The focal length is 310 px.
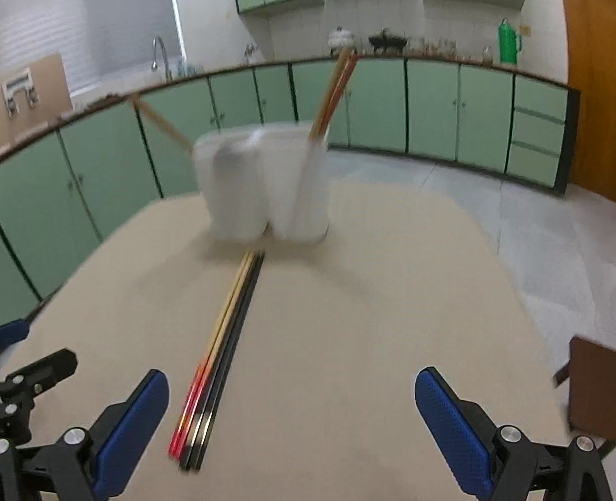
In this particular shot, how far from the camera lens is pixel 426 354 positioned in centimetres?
21.4

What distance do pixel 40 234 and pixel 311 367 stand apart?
1.468 m

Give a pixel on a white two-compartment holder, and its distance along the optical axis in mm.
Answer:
(264, 182), 325 mm

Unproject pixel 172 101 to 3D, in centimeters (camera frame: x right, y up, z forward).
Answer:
(-72.9, 85.0, 144.2)

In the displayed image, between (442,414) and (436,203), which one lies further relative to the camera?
(436,203)

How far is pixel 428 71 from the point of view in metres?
1.673

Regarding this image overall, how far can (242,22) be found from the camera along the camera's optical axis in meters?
2.254

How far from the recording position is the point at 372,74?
6.242 ft

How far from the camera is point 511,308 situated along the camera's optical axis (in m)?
0.240

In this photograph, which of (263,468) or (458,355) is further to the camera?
(458,355)

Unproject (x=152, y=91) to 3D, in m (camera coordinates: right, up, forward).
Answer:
(-0.803, 0.873, 1.320)

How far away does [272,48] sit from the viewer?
104.98 inches

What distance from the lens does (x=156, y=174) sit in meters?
1.510

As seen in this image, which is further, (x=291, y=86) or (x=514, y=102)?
(x=291, y=86)

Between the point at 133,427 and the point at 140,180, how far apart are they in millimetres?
1655

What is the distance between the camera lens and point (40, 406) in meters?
0.179

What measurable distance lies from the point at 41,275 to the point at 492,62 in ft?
9.248

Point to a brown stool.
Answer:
(604, 397)

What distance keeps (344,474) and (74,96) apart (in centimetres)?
219.5
